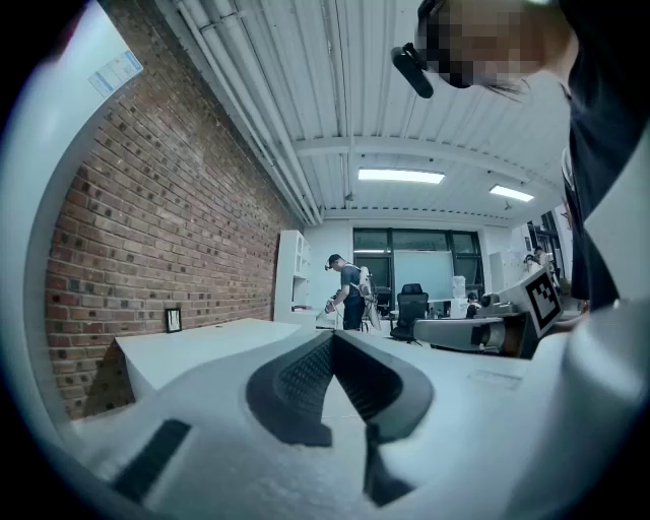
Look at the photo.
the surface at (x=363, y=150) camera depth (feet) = 5.5
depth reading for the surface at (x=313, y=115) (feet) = 4.5
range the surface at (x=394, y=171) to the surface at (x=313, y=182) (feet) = 4.7
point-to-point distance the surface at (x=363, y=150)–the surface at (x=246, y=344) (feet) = 7.4
